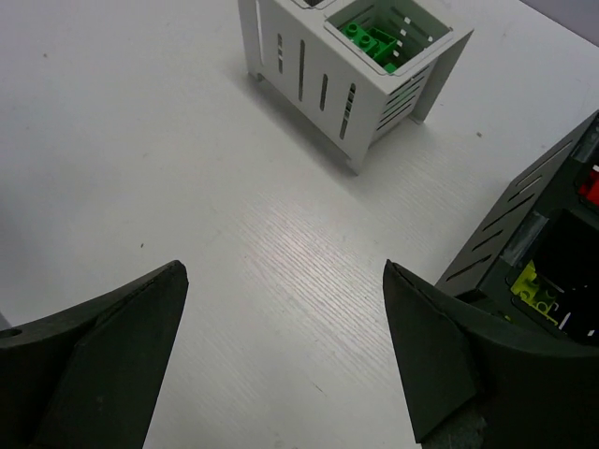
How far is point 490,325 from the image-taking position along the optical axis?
86 millimetres

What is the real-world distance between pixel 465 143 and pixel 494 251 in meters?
0.206

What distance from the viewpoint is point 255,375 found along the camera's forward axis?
328 millimetres

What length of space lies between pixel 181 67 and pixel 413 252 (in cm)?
34.7

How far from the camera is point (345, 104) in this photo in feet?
1.068

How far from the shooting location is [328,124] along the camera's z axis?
37.2cm

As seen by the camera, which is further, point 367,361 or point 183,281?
point 367,361

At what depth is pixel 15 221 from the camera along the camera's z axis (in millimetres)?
374

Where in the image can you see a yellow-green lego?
(529, 281)

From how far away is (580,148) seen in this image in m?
0.262

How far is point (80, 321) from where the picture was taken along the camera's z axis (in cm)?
8.5

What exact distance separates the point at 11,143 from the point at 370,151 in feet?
1.312

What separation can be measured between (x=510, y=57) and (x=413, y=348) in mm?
484

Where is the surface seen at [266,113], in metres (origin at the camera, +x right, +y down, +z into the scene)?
(-0.039, -0.134, 0.422)

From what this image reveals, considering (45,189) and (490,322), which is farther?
(45,189)

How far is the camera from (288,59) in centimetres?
35.0

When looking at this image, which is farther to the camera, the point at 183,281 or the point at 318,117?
the point at 318,117

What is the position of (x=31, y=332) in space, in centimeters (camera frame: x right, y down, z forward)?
(-5.8, 2.2, 7.8)
